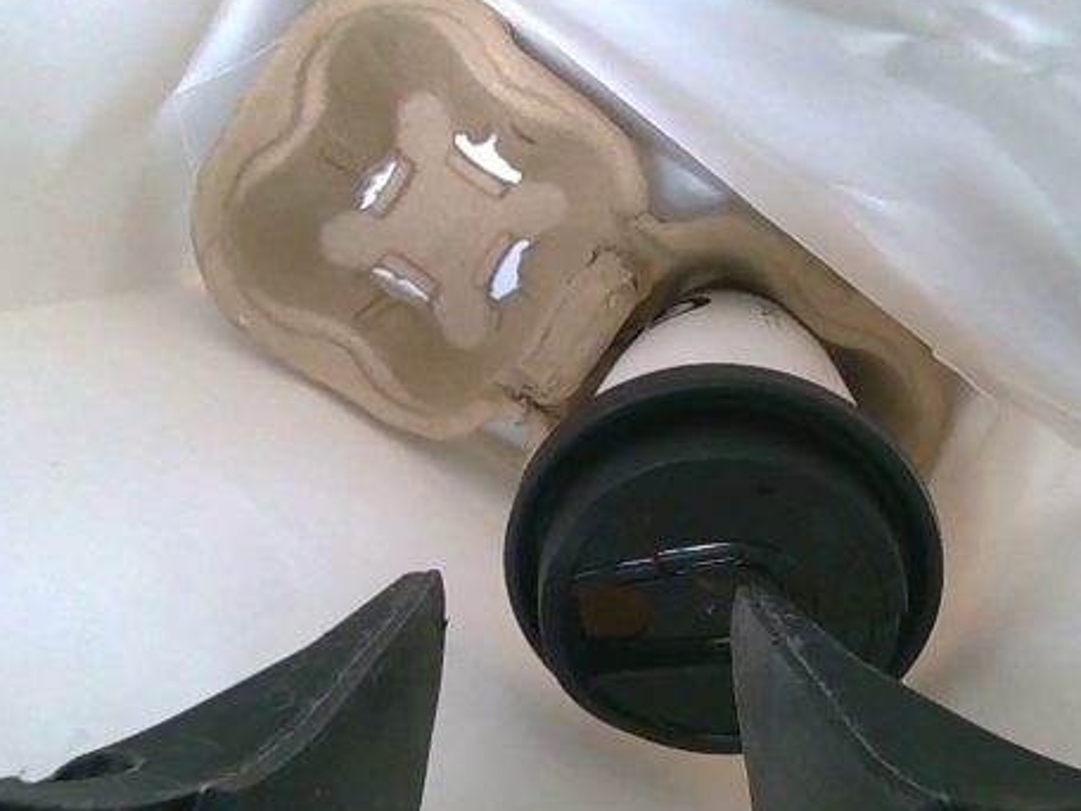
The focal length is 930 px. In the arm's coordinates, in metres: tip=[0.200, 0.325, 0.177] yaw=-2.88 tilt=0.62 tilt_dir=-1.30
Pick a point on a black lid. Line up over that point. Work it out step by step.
Black lid: pixel (705, 480)
Going straight down, the gripper lands at: (588, 535)
Offset right in the image ≈ 0.023 m
Offset up in the image ≈ 0.012 m
Image right, in the arm's axes = (cos(yaw), sin(yaw)) = (cos(-2.88), sin(-2.88)) = (-0.966, -0.259)
Image up, in the arm's axes = (-sin(yaw), cos(yaw)) = (0.259, -0.966)
Move = offset right × image right + offset up × image up = 0.023 × (-0.966, -0.259) + 0.012 × (0.259, -0.966) = (-0.019, -0.018) m
Goal = tip + move = (0.200, 0.325) + (-0.019, -0.018) = (0.181, 0.307) m
Distance to move = √((-0.019)² + (-0.018)²) = 0.026 m
Lined up before the move (within 0.02 m)? 0.026 ≥ 0.02, so no
